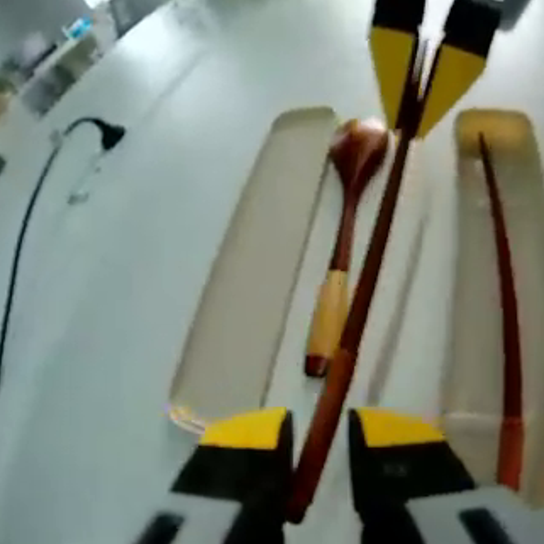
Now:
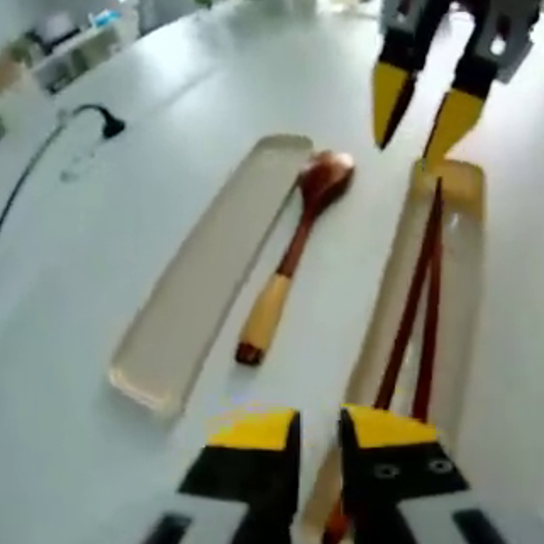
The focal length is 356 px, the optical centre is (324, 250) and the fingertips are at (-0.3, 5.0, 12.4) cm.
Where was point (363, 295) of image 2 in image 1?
[431, 278]
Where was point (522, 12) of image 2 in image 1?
out of view
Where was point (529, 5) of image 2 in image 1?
out of view
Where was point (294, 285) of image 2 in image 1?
[352, 279]
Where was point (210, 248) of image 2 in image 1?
[250, 250]
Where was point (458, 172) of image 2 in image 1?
[499, 122]
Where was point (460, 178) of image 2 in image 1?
[503, 130]
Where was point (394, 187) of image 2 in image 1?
[436, 149]
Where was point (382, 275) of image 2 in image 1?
[446, 251]
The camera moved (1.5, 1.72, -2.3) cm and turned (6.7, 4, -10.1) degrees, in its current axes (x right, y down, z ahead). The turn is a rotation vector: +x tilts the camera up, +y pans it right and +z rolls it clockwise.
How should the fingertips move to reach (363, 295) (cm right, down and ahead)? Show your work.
Match in image 1: (431, 278)
Lens distortion: small
With the camera's turn undone = (431, 278) rotated by (-6.7, -4, 10.1) degrees = (396, 336)
Parallax in y = 336 − 295 = 41 px
Pixels from centre = 336 − 250 = 86 px
Depth = (focal length × move down − pixels from centre × move ahead) ÷ parallax = (356 × 1.72 − 86 × (-2.3)) ÷ 41 = (612.32 − (-197.8)) ÷ 41 = 810.12 ÷ 41 = 19.8 cm
Right of the camera = (x − centre x) × depth ÷ focal length = (363 − 324) × 19.8 ÷ 356 = 2.2 cm
Down from the camera = (y − centre y) × depth ÷ focal length = (295 − 250) × 19.8 ÷ 356 = 2.5 cm
Offset = (right, down, depth) − fingertips = (2.2, 2.5, 19.8) − (-0.3, 5.0, 12.4) = (2.5, -2.5, 7.4) cm
Would closing now pinch that exact spot? no
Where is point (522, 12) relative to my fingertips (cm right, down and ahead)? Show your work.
Match in image 1: out of view, so can't triangulate
Depth ≈ 13.9 cm
Right of the camera ≈ 10.8 cm
Down from the camera ≈ -13.0 cm
Offset = (right, down, depth) − fingertips = (10.8, -13.0, 13.9) − (-0.3, 5.0, 12.4) = (11.1, -18.0, 1.5) cm
Would closing now pinch that exact spot? no
